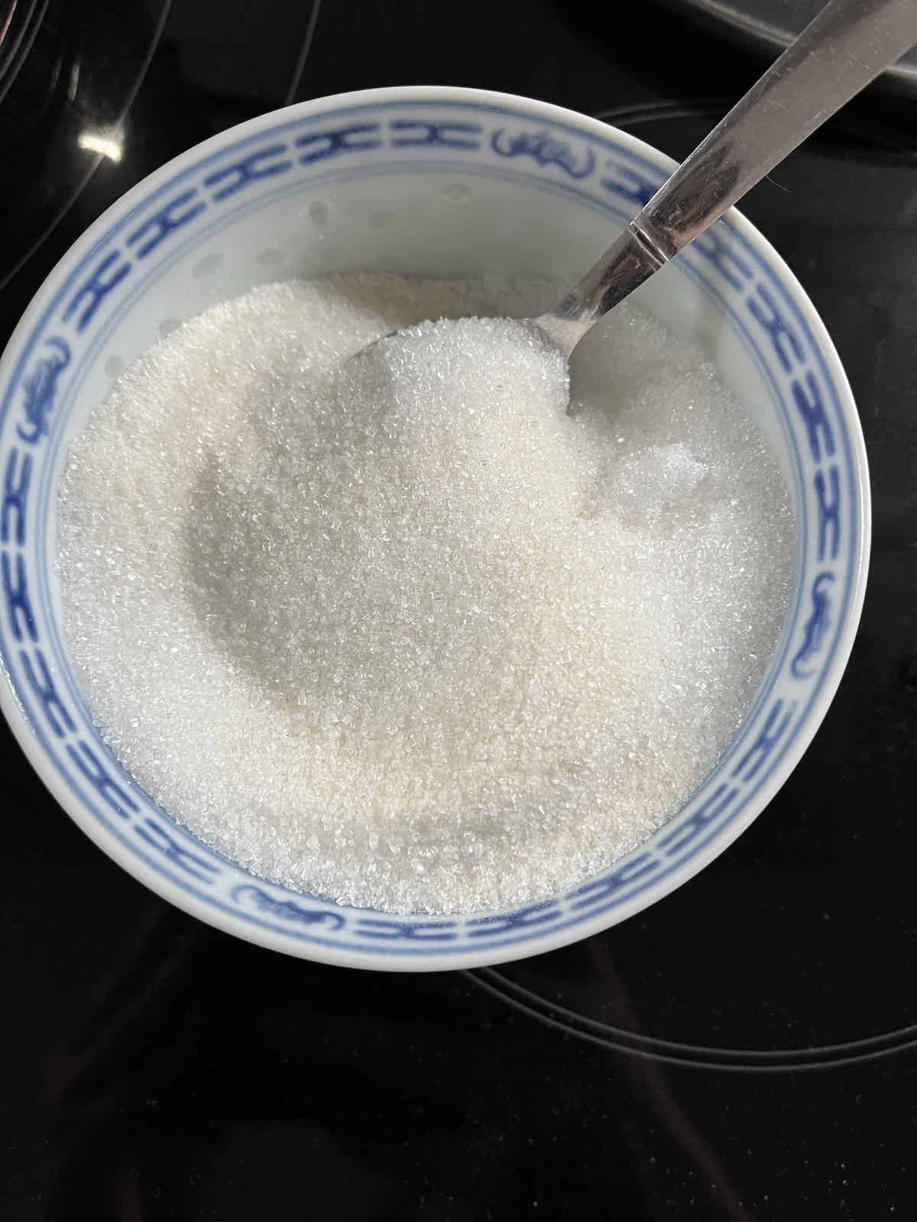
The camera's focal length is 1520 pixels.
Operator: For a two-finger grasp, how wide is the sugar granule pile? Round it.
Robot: 0.10 meters
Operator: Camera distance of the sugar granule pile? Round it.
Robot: 0.20 meters
